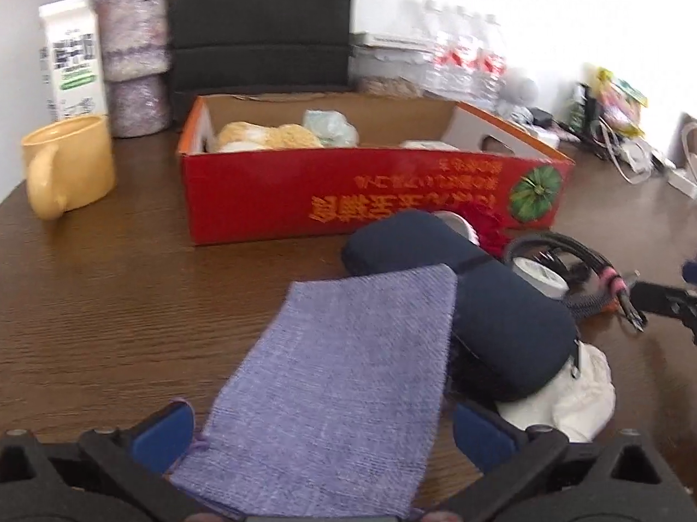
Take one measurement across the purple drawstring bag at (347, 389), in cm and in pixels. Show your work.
Actual size ≈ 9.7 cm
Edge pixels: (233, 375), (440, 401)
Size in the image = sqrt((440 - 233)^2 + (401 - 375)^2) = 209 px
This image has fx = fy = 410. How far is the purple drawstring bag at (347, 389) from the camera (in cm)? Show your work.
Distance from the camera = focal length * actual size / size in the image = 410 * 9.7 / 209 = 19.0 cm
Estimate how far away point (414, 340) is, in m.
0.188
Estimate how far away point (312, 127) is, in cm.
38.2
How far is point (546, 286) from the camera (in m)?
0.231
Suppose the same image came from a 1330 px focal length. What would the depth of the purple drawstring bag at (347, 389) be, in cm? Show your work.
Distance from the camera = focal length * actual size / size in the image = 1330 * 9.7 / 209 = 61.7 cm
